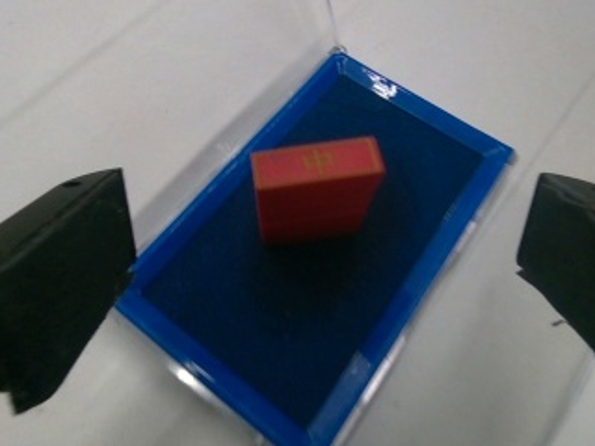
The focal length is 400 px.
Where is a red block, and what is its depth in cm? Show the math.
Position in the image: (317, 186)
Edges: (256, 199), (380, 182)
Span in the image = sqrt((380 - 256)**2 + (199 - 182)**2) = 125 px
Real span ~ 3.3 cm
Depth = focal length * real span / span in the image = 400 * 3.3 / 125 = 10.6 cm
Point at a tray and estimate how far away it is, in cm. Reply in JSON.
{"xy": [424, 274], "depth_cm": 13.3}
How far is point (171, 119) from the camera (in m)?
0.174
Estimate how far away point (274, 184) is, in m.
0.101
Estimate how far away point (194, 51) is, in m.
0.191
